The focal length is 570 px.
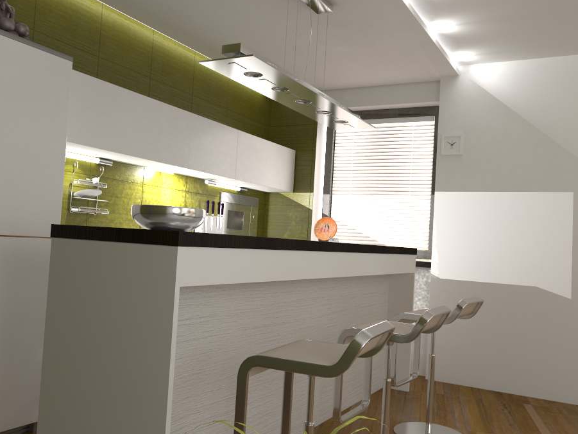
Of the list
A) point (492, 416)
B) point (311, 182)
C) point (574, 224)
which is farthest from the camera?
point (311, 182)

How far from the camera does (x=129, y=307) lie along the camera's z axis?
2.07 metres

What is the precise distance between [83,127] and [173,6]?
1082 millimetres

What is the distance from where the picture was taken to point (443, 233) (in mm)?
4974

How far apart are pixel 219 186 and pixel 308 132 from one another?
1.18 m

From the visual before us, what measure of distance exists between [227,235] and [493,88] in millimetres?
3487

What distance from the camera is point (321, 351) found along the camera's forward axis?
2004 millimetres

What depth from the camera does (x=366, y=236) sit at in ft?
18.5

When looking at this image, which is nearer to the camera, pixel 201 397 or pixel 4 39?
pixel 201 397

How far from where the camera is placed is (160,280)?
2.01 metres

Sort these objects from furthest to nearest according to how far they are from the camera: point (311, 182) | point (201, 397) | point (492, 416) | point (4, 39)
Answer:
point (311, 182), point (492, 416), point (4, 39), point (201, 397)

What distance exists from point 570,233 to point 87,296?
3.80 metres

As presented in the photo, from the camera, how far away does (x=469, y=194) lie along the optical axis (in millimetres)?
4894

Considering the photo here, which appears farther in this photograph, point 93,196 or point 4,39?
point 93,196

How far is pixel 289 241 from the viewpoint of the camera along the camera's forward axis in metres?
2.68

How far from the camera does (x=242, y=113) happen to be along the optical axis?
18.2 feet

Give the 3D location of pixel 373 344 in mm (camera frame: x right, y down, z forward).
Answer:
(305, 459, 2048)

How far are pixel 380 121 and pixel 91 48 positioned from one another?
2846 millimetres

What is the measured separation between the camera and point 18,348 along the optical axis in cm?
296

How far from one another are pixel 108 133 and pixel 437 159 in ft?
9.33

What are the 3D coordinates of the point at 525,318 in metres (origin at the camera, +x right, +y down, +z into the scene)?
(1.91, 0.82, 4.61)

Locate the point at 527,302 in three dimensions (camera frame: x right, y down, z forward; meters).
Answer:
(1.93, 0.69, 4.62)

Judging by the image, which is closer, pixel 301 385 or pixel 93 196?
pixel 301 385
